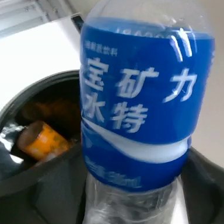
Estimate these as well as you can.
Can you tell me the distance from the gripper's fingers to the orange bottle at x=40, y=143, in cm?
Roughly 32.0 cm.
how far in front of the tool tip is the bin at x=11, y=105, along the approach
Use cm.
Close to 6.2 cm.
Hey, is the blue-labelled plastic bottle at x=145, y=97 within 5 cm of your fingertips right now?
No
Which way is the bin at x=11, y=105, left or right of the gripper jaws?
Left.
